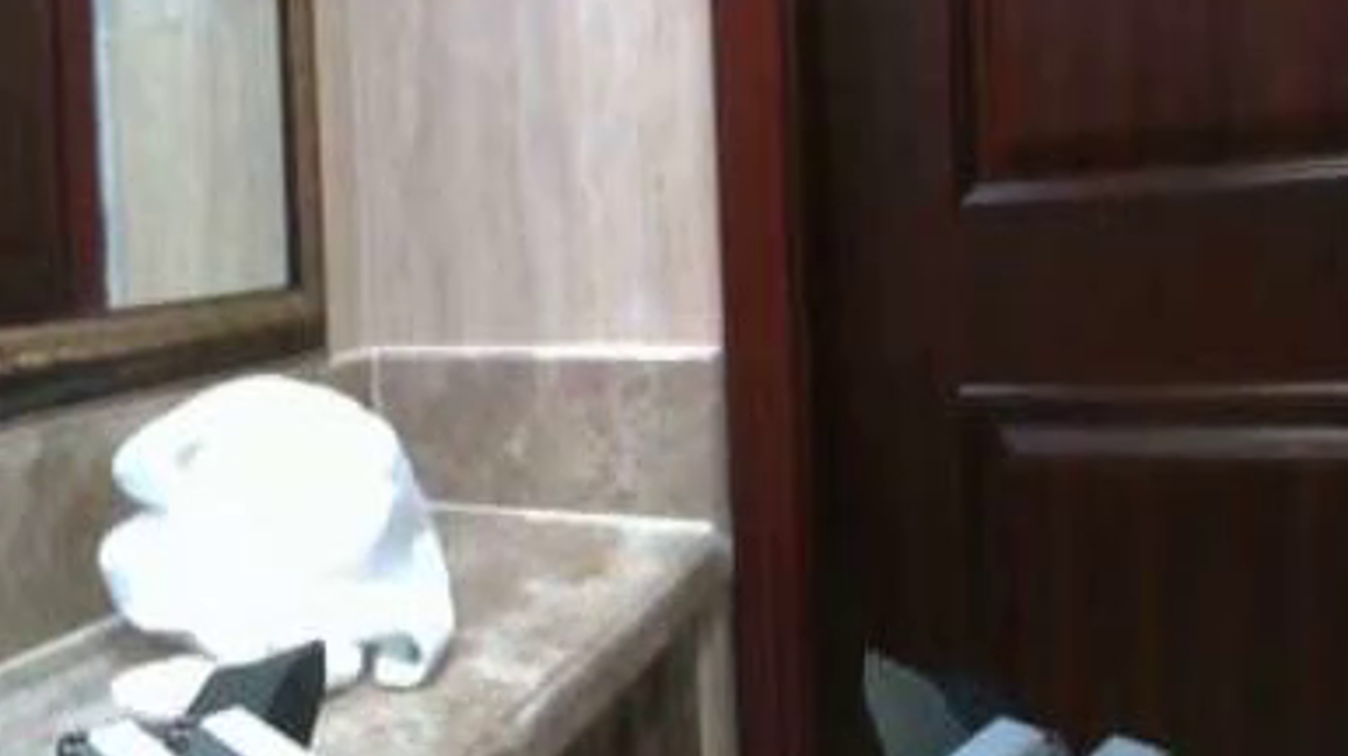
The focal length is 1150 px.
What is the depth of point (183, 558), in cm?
75.9
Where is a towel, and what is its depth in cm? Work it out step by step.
Pixel: (274, 519)
Edge pixels: (117, 486), (448, 564)
Apparent span = √((448 - 117)² + (564 - 486)²) = 340 px
Actual span ≈ 23.6 cm
Depth = focal length · actual span / apparent span = 1150 · 23.6 / 340 = 79.8 cm
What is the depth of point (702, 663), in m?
1.026
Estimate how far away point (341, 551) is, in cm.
76.0
